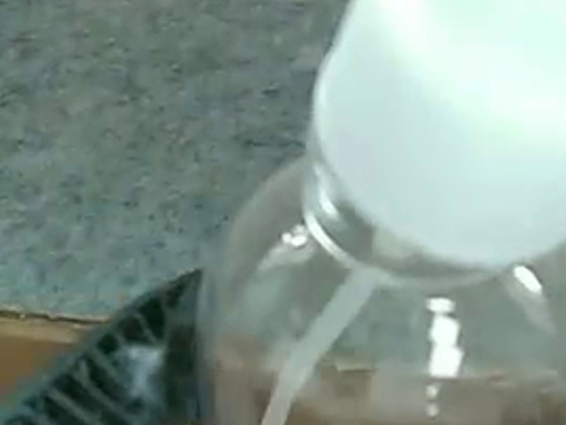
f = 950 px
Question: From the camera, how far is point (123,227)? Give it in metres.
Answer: 0.229 metres.

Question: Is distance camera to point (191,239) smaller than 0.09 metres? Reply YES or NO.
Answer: NO.

